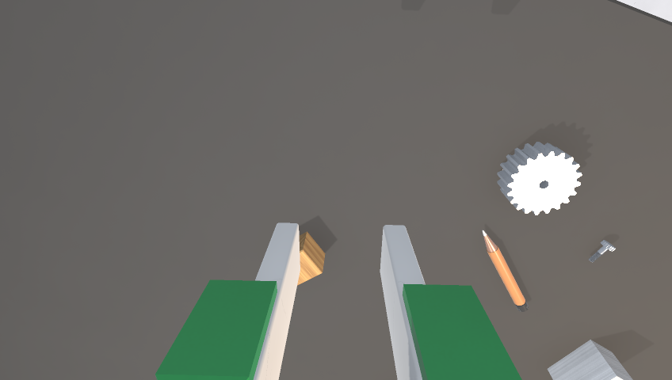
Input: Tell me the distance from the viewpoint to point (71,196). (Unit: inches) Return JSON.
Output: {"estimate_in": 11.1}
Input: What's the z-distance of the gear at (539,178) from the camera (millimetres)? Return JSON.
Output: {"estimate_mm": 230}
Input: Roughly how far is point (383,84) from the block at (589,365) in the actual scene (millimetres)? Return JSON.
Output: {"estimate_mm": 311}
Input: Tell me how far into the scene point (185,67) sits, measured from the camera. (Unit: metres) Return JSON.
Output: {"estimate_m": 0.230}
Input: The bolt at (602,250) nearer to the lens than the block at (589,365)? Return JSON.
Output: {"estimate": true}
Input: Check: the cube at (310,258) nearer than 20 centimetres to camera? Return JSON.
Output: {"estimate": false}
